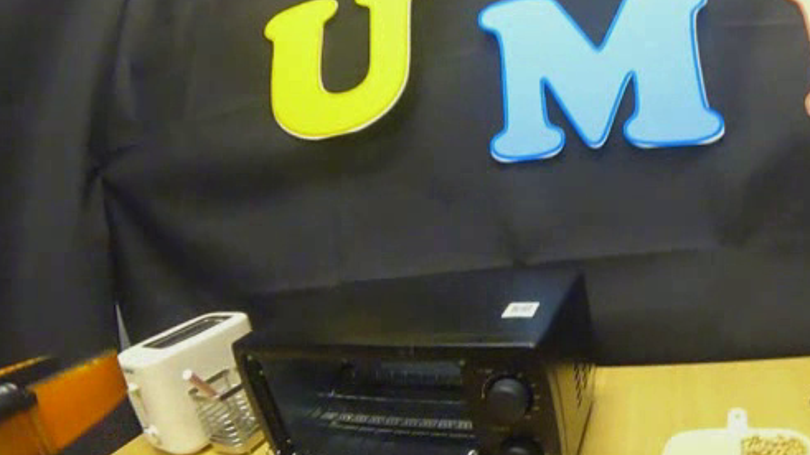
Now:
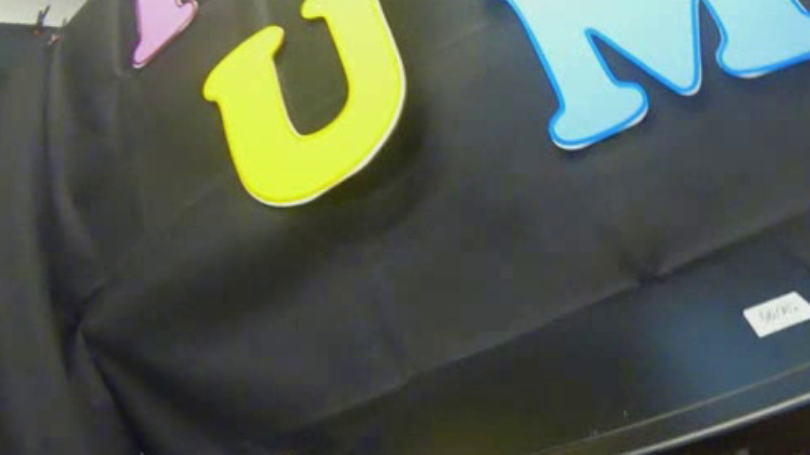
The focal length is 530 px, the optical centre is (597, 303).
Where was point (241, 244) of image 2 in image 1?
[255, 151]
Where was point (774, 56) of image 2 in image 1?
[666, 137]
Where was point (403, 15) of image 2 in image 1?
[426, 23]
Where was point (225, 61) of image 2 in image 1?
[287, 12]
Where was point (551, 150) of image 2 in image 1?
[488, 157]
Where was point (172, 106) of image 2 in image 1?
[237, 28]
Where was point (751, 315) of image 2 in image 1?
[511, 305]
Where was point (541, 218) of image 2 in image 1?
[464, 202]
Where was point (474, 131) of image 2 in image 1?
[444, 125]
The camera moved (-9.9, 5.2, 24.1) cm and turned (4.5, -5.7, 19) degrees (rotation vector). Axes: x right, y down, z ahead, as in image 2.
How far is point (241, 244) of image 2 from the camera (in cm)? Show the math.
Same point in image 1: (255, 151)
Lens distortion: too large to triangulate
Estimated depth ≈ 59.9 cm
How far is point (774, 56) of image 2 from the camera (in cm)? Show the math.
Same point in image 1: (666, 137)
Lens distortion: too large to triangulate
Estimated depth ≈ 47.9 cm
